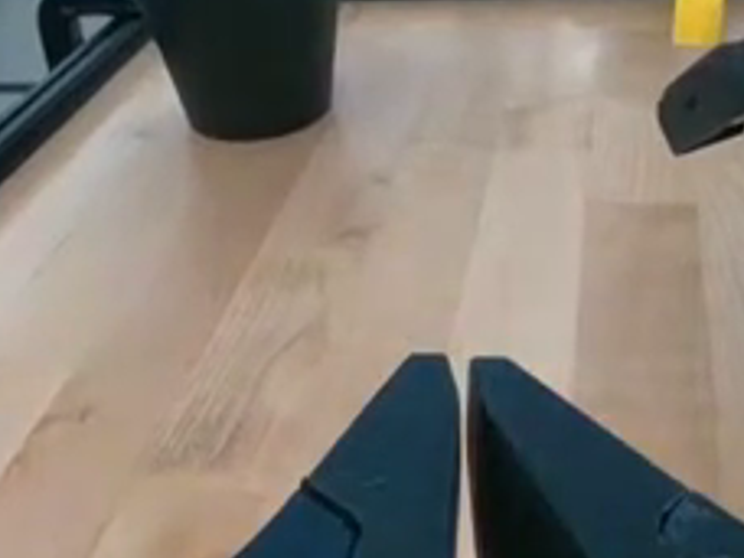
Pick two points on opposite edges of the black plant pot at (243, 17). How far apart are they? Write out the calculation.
True size ~ 9.5 cm
Edges: (148, 24), (334, 24)
Apparent size = 334 - 148 = 186 px
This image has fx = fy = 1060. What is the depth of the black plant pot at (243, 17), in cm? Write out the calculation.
Distance from the camera = focal length * true size / apparent size = 1060 * 9.5 / 186 = 54.1 cm
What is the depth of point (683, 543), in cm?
6.7
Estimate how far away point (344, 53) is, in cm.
66.8
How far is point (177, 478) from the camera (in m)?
0.349
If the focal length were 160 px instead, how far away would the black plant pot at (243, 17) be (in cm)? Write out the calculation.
Distance from the camera = focal length * true size / apparent size = 160 * 9.5 / 186 = 8.2 cm
